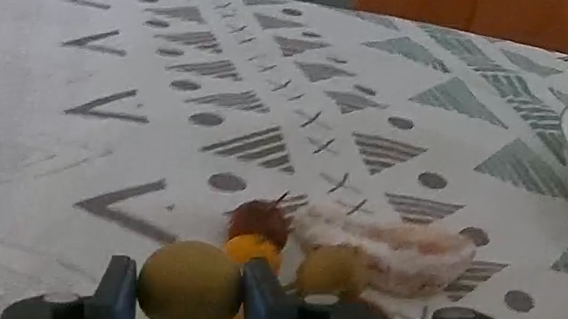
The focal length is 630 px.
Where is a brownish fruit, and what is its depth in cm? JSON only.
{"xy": [257, 217], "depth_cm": 25.8}
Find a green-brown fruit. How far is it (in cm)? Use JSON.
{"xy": [187, 281], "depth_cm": 13.5}
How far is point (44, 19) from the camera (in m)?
0.43
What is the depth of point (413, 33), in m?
0.56
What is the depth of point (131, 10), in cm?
46.9
